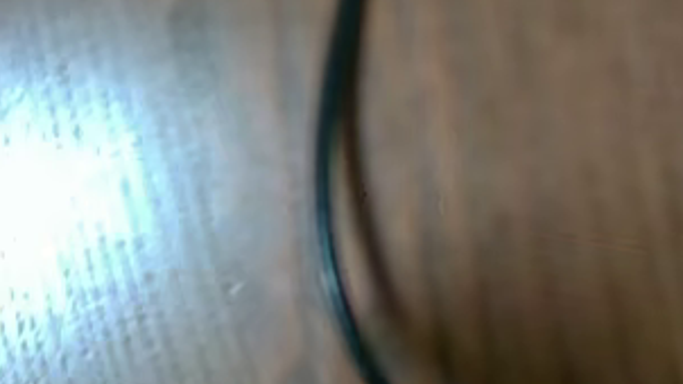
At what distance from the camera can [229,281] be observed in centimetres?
15.7

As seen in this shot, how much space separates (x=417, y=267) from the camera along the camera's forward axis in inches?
5.96

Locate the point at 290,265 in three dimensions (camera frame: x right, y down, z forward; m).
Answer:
(-0.011, 0.016, 0.155)

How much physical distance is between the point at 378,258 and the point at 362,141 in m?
0.025

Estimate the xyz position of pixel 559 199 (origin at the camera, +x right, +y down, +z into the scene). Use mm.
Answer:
(44, 2, 147)

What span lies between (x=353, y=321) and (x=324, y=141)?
3.8 centimetres

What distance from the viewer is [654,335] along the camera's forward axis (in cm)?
14.6

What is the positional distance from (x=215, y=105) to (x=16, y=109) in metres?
0.045

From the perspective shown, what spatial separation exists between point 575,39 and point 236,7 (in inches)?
2.72

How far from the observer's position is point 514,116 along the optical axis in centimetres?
14.7

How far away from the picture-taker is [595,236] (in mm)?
146

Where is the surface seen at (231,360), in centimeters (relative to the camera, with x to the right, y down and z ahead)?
(-2.3, 3.6, 15.8)

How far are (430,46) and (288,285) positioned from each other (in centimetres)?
5.8

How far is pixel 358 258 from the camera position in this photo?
0.153 m

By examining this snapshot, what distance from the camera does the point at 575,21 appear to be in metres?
0.145

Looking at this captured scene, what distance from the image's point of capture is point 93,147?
0.523 feet

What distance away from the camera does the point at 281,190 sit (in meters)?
0.154
